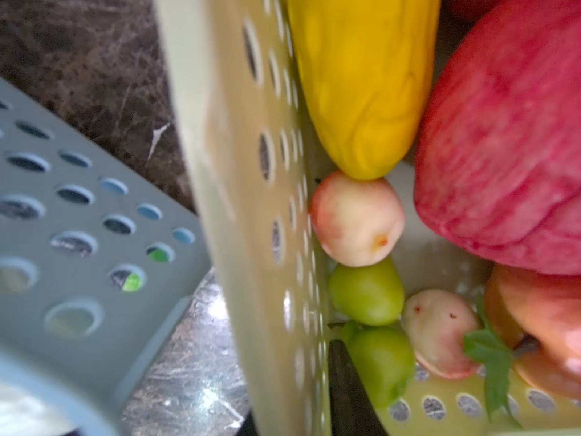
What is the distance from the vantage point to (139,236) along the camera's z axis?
0.087m

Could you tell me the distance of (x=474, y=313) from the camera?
0.099m

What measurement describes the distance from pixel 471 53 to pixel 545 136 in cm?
2.6

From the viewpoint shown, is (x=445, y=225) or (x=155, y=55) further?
(x=155, y=55)

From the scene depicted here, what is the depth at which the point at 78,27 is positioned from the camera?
10.5 centimetres

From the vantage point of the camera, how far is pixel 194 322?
0.144 metres

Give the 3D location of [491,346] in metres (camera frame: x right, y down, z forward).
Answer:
(0.082, 0.049, 0.092)

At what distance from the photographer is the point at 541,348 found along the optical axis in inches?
3.30

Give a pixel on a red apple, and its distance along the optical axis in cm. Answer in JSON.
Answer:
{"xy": [548, 151], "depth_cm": 4.7}

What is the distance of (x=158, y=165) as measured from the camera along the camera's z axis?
12.0cm

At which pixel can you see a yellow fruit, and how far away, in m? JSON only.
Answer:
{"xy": [363, 83], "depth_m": 0.061}

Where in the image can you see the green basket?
[238,188]

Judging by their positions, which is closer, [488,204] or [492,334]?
[488,204]

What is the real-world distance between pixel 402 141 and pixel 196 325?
0.457ft

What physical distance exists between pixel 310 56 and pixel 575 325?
0.382 feet

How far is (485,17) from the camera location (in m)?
0.059

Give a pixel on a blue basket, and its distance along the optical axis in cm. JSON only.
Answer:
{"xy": [57, 226], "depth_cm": 7.3}

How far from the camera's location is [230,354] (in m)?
0.149

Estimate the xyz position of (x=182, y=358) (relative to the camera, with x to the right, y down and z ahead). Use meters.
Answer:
(-0.064, 0.079, 0.153)

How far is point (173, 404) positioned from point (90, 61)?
184mm
